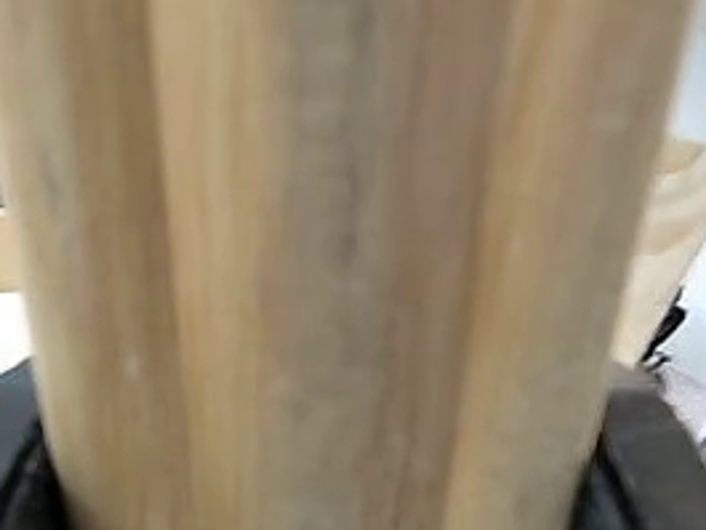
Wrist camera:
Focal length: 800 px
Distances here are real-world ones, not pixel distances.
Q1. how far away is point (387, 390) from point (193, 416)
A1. 16 millimetres.

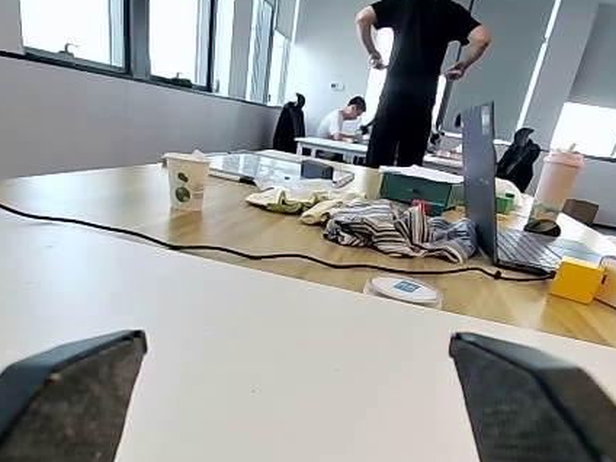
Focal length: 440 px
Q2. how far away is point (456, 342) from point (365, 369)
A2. 232 millimetres.

